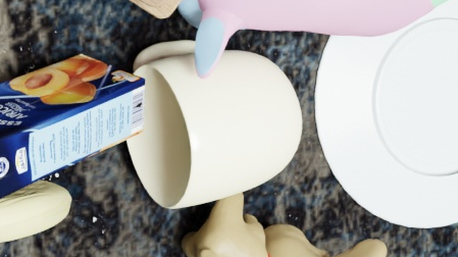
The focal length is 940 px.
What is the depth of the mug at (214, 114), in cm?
63.1
